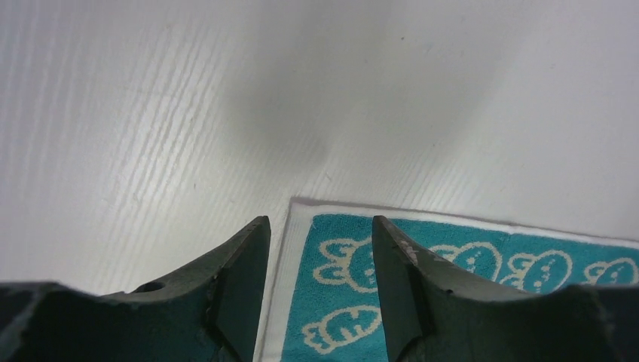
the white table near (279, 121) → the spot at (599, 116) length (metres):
0.221
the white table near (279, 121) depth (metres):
0.179
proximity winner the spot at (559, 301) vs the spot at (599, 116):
spot at (559, 301)
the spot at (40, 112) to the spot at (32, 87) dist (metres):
0.011
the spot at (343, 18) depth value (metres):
0.168
